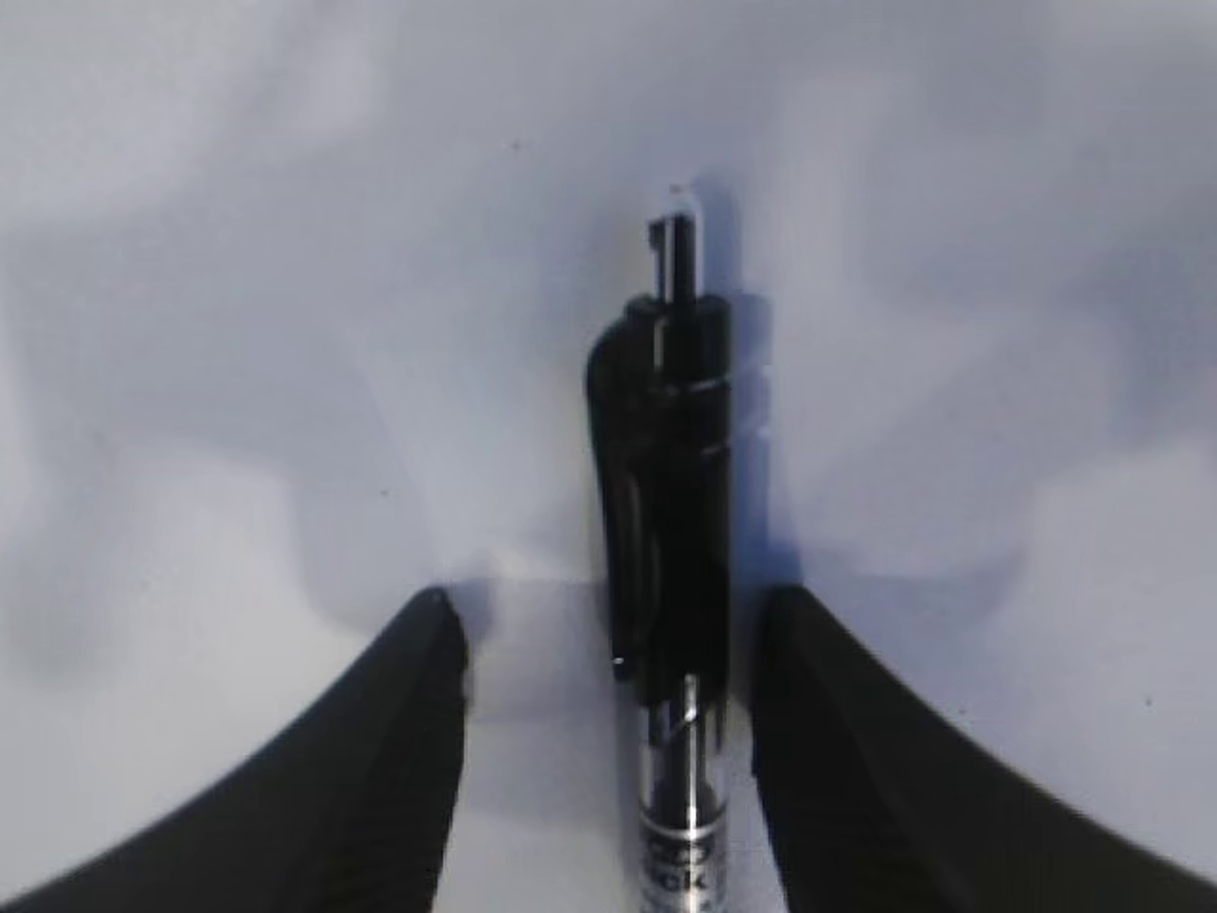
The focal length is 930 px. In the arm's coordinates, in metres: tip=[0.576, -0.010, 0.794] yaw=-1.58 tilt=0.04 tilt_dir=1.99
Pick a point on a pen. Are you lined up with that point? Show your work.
Pen: pixel (660, 362)
Spot straight below the gripper: (603, 616)
Gap right in the picture ≈ 0.006 m
Gap up in the picture ≈ 0.039 m
Picture right, in the arm's axes = (cos(yaw), sin(yaw)) = (cos(-1.58), sin(-1.58)) = (-0.009, -1.000)
Picture up, in the arm's axes = (-sin(yaw), cos(yaw)) = (1.000, -0.009)
Move = gap right * picture right + gap up * picture up = 0.006 * (-0.009, -1.000) + 0.039 * (1.000, -0.009) = (0.039, -0.006) m
New position = tip + move = (0.576, -0.010) + (0.039, -0.006) = (0.615, -0.016) m
Length of the move = sqrt(0.039^2 + (-0.006)^2) = 0.039 m
Lined up (within 0.02 m)? 0.039 >= 0.02, so no
